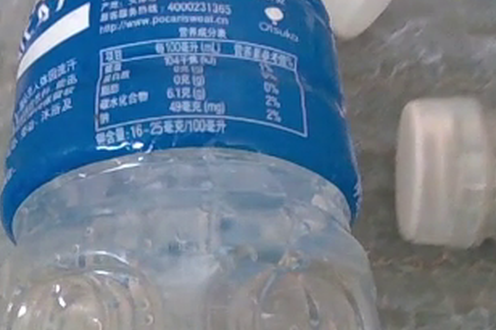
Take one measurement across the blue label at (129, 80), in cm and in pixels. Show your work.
True span ≈ 5.5 cm
Endpoints: (18, 86), (336, 69)
Span in pixels = √((336 − 18)² + (86 − 69)²) = 318 px
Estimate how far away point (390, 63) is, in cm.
21.2
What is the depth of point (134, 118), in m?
0.091
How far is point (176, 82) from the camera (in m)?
0.093
